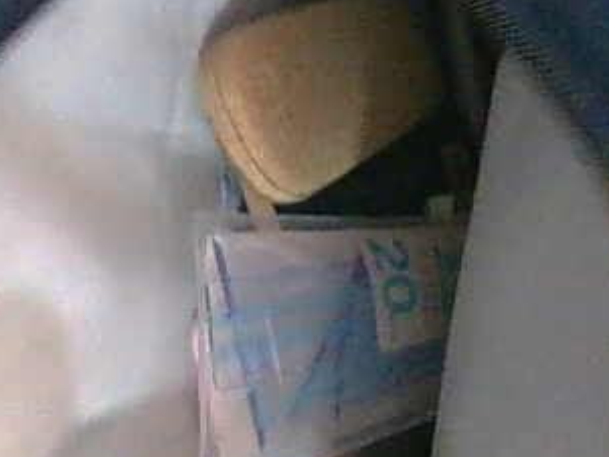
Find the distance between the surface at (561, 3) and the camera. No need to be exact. 0.18 meters or so.
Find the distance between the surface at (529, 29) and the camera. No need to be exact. 0.18 meters or so.
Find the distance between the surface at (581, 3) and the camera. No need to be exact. 0.17 meters or so.
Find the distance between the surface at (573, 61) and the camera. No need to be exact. 0.17 meters or so.
